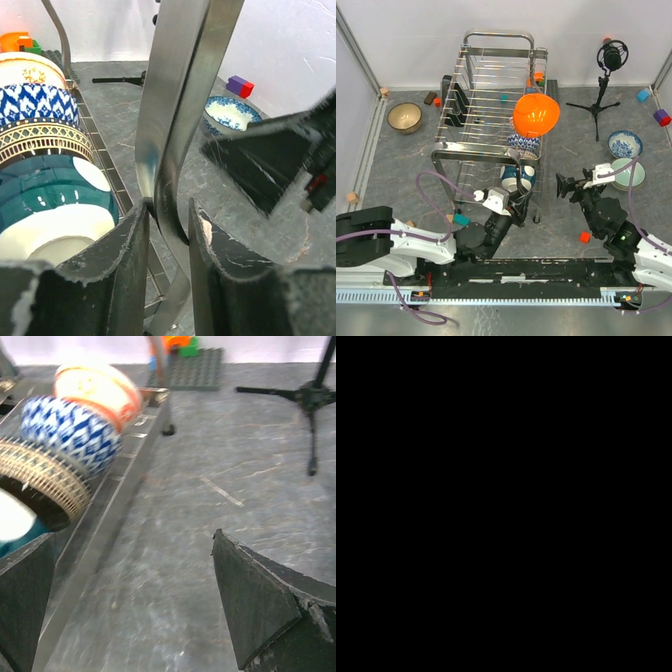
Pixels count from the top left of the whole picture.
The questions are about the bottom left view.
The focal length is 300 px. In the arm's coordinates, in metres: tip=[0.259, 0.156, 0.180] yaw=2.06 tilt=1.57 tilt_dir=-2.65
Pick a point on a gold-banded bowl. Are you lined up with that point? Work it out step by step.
Gold-banded bowl: pixel (34, 472)
Going straight down, the gripper lands at: (161, 638)
Gap right in the image ~ -0.091 m
Gap up in the image ~ 0.099 m
Image right, in the arm's axes = (cos(yaw), sin(yaw)) = (cos(2.06), sin(2.06)) = (-0.470, 0.883)
Image up, in the arm's axes = (-sin(yaw), cos(yaw)) = (-0.883, -0.470)
Move = gap right * image right + gap up * image up = -0.091 * (-0.470, 0.883) + 0.099 * (-0.883, -0.470) = (-0.045, -0.127) m
Target = tip + move = (0.259, 0.156) + (-0.045, -0.127) = (0.214, 0.029) m
Length of the move = sqrt((-0.045)**2 + (-0.127)**2) = 0.135 m
Lined up (within 0.02 m)? 0.135 >= 0.02, so no
